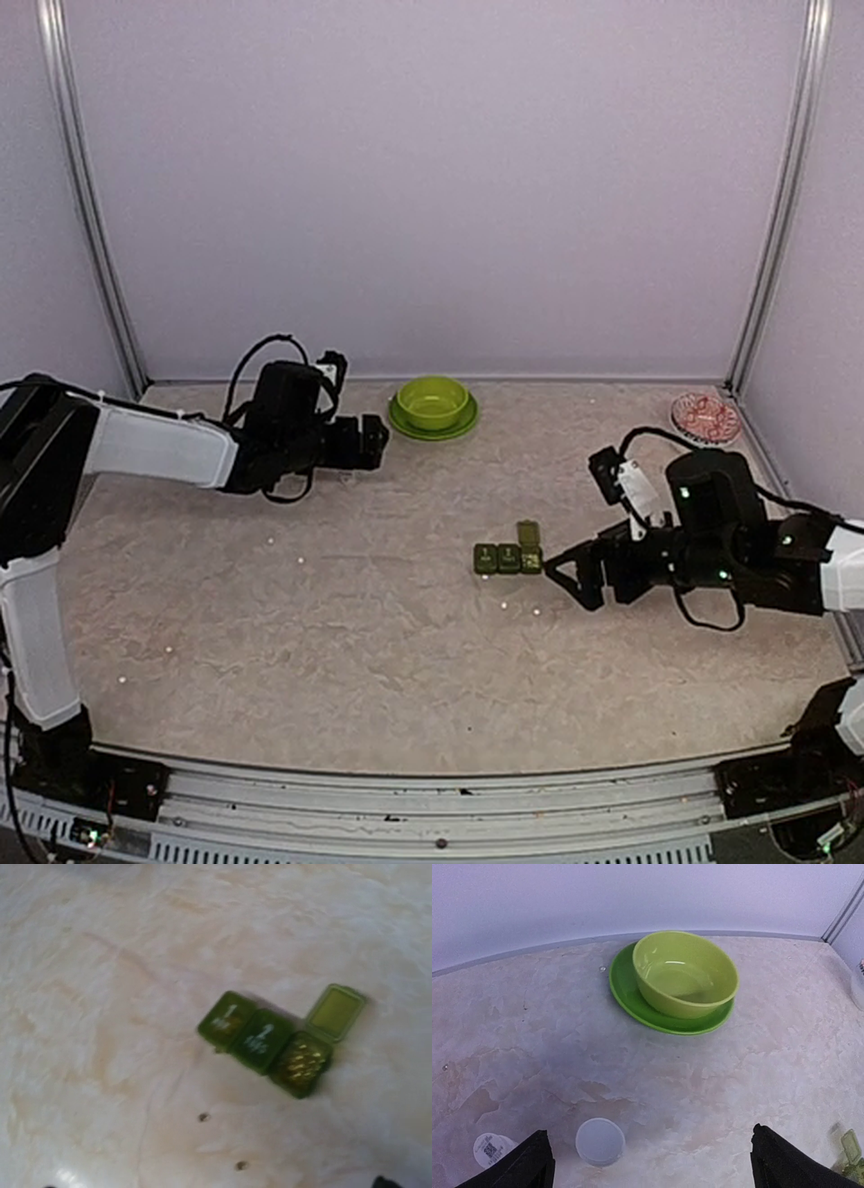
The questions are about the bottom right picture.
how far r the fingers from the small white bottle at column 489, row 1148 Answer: 11.0cm
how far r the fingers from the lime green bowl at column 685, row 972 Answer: 22.2cm
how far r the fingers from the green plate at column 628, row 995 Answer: 17.8cm
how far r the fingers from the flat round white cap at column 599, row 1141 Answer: 4.8cm
